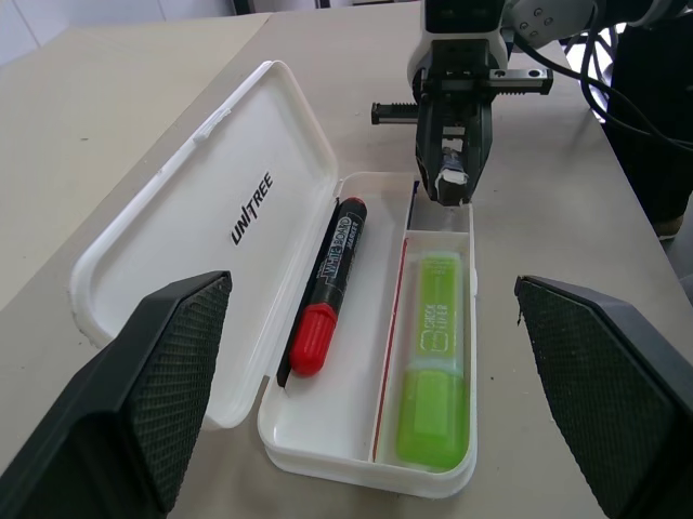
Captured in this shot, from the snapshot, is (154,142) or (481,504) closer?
(481,504)

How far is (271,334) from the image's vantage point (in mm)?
195

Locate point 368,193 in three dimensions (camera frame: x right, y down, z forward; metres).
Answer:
(0.016, -0.048, 0.300)

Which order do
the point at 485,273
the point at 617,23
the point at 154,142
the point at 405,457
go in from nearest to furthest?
1. the point at 405,457
2. the point at 485,273
3. the point at 617,23
4. the point at 154,142

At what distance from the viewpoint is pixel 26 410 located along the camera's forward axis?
22.0 centimetres

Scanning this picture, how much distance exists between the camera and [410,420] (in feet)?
0.584

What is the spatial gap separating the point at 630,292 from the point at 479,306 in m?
0.080

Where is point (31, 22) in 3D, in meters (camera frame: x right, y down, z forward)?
(-0.505, -0.387, 0.682)

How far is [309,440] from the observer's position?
0.593 feet

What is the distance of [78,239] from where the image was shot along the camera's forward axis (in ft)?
1.079

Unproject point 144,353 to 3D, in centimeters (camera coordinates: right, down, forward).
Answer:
(-3.0, 1.4, 6.3)

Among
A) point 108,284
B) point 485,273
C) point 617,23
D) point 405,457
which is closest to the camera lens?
point 108,284

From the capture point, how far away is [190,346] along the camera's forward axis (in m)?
0.078

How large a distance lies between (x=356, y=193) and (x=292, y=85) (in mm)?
82

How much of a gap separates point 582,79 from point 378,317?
294 mm

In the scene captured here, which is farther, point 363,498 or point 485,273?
point 485,273

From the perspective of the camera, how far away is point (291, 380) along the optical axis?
0.660 feet

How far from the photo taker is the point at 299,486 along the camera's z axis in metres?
0.174

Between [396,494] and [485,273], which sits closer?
[396,494]

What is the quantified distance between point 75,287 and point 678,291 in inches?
10.66

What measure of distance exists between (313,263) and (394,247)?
5.6cm

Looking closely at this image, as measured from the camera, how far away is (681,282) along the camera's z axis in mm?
230

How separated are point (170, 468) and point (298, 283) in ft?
0.512
